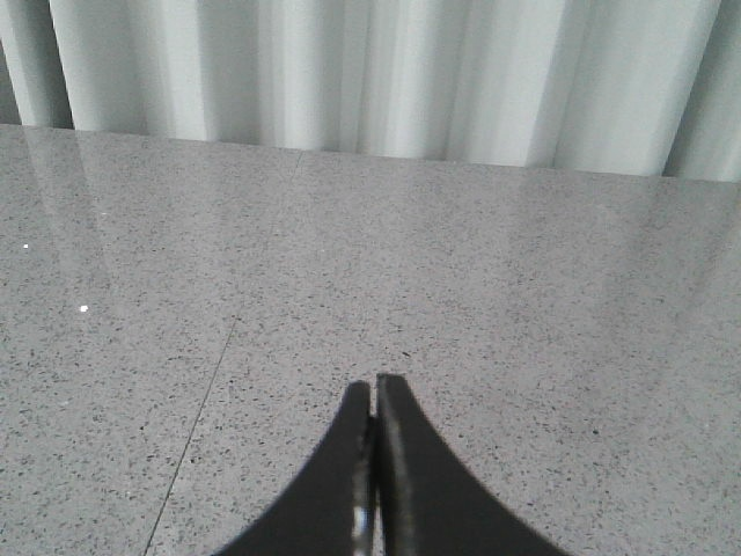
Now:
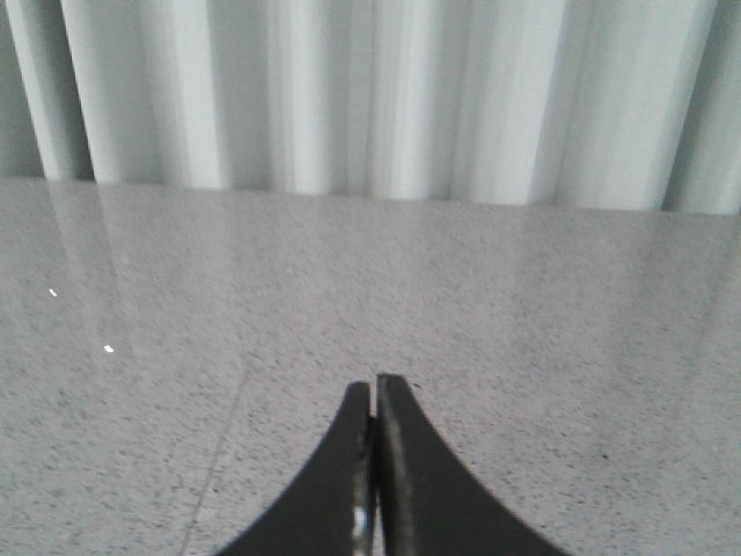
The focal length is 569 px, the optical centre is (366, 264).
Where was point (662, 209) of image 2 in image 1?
[664, 174]
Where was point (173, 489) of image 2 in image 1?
[147, 458]
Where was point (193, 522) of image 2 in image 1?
[168, 494]
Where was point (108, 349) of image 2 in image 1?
[82, 308]
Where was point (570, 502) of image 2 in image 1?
[558, 479]
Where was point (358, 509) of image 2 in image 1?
on the gripper
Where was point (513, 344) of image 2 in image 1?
[505, 313]
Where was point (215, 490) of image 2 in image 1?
[193, 460]
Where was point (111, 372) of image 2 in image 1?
[85, 332]
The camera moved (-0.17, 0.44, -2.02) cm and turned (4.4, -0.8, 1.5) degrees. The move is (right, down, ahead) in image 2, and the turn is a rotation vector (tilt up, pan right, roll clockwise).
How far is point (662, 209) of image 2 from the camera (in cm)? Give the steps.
Same point in image 1: (664, 174)
Lens distortion: small
Without the rotation = (664, 174) rotated by (-4.4, 0.8, -1.5) degrees = (669, 210)
Shift in x = 669 - 662 = 7 px, too small to triangulate
Depth ~ 74.6 cm
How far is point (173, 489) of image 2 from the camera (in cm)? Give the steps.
Same point in image 1: (147, 458)
Lens distortion: small
Without the rotation = (147, 458) rotated by (-4.4, 0.8, -1.5) degrees = (155, 513)
Shift in y = 513 - 489 = 24 px
Pixels from centre = 513 - 264 = 249 px
Depth = (focal length * move down - pixels from centre * move ahead) / shift = (569 * 0.44 - 249 * (-2.02)) / 24 = (250.36 - (-502.98)) / 24 = 753.34 / 24 = 31.4 cm
